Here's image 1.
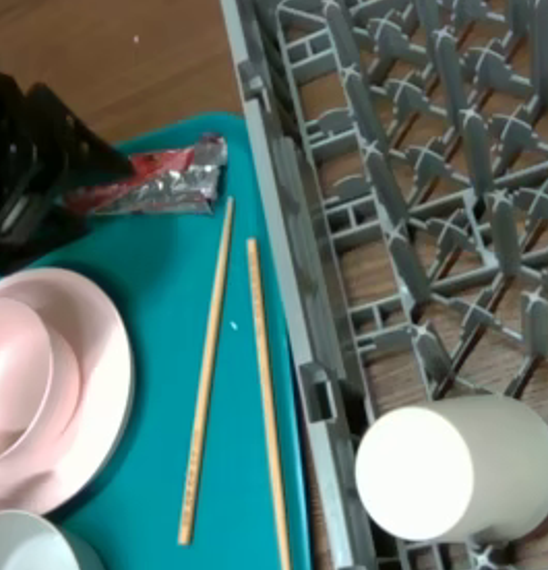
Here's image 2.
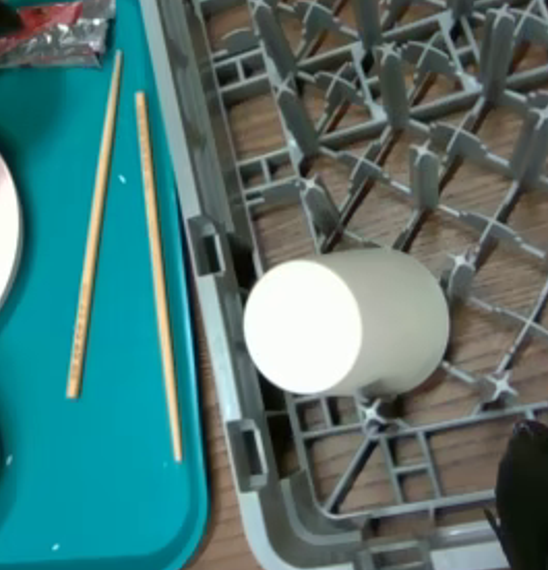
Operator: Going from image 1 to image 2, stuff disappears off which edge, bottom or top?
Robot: top
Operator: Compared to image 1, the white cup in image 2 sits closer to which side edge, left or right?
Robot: left
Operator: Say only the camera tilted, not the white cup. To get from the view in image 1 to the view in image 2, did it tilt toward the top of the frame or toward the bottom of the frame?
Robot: toward the bottom of the frame
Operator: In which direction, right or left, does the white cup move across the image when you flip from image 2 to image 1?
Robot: right
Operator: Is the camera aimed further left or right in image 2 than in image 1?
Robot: right
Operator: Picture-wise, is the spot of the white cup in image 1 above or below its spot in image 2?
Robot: below
